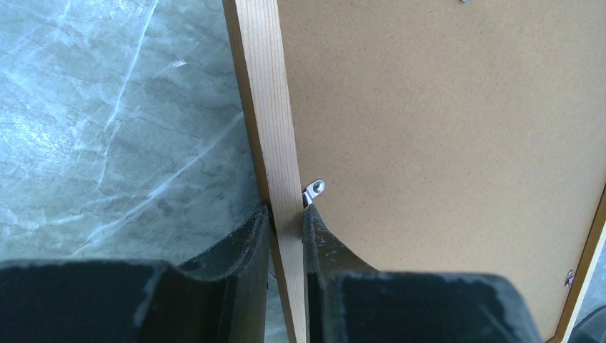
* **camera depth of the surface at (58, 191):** 12 centimetres
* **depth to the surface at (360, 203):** 17 centimetres
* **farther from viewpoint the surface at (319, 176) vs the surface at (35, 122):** The surface at (319, 176)
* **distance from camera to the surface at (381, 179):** 17 centimetres
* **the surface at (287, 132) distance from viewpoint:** 13 centimetres
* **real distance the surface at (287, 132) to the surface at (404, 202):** 9 centimetres
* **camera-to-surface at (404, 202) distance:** 18 centimetres
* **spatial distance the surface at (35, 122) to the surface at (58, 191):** 3 centimetres
